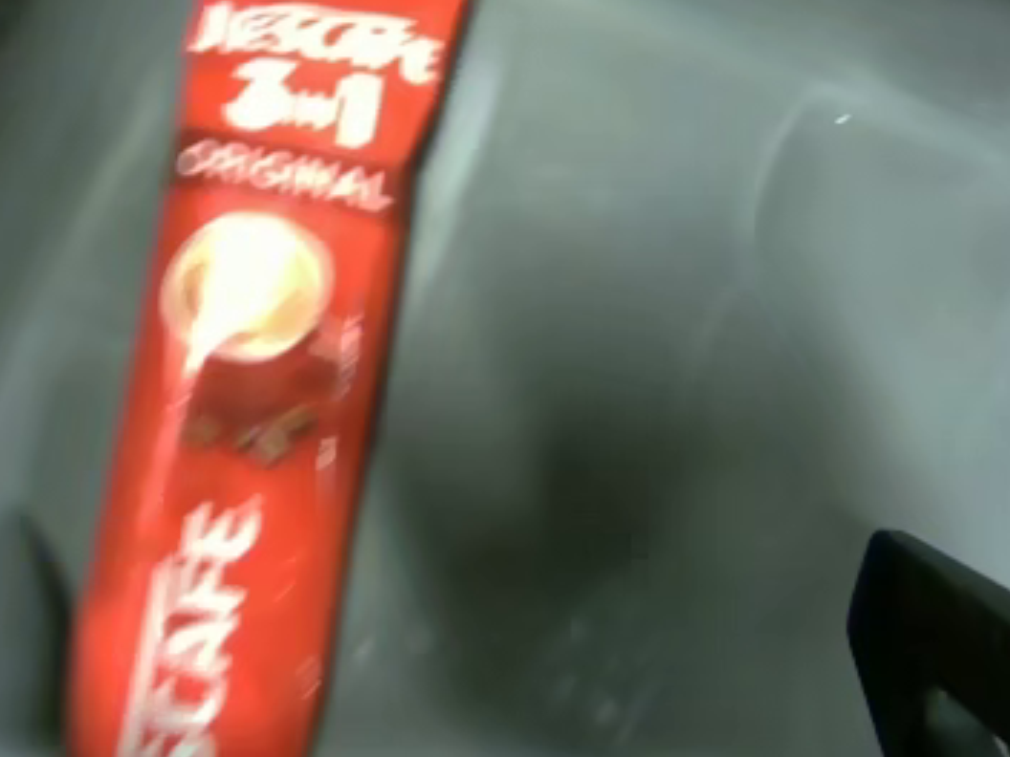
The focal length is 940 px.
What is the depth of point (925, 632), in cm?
8.3
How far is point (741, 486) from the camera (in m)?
0.119
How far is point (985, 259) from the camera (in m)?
0.123
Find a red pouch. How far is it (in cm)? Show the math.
Location: (319, 35)
Edges: (144, 306), (383, 357)
Size in the image = √((383 − 144)² + (357 − 306)²) = 244 px
Real size ≈ 3.0 cm
Distance from the camera = focal length × real size / size in the image = 940 × 3.0 / 244 = 11.6 cm
